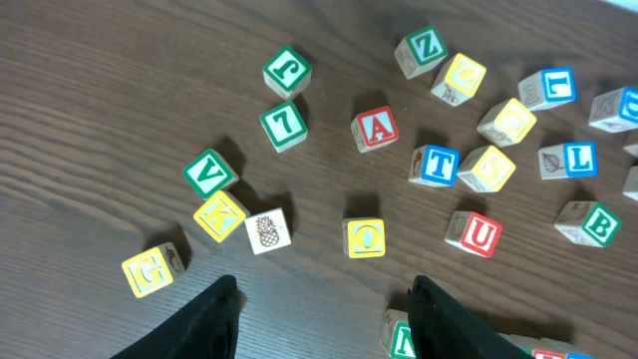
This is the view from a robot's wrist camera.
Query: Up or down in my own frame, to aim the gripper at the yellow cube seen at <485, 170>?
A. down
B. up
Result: A. down
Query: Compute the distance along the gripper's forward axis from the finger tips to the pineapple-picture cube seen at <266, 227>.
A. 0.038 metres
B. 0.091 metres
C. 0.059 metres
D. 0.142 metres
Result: D. 0.142 metres
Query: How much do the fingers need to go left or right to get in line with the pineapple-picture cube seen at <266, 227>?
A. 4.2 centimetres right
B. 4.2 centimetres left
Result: B. 4.2 centimetres left
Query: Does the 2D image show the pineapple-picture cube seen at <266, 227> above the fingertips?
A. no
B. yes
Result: B. yes
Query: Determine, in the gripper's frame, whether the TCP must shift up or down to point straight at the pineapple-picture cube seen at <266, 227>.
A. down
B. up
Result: A. down
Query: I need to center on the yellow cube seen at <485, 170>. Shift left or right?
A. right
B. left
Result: A. right
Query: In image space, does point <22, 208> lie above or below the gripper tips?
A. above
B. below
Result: A. above
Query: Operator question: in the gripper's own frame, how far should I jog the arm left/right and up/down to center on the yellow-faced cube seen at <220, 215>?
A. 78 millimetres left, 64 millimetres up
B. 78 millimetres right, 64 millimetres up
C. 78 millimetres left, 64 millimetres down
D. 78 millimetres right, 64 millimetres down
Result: C. 78 millimetres left, 64 millimetres down
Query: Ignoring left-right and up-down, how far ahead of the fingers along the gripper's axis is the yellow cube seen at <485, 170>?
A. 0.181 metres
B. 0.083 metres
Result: A. 0.181 metres
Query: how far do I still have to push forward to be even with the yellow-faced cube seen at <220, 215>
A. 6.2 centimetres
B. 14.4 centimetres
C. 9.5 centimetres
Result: B. 14.4 centimetres
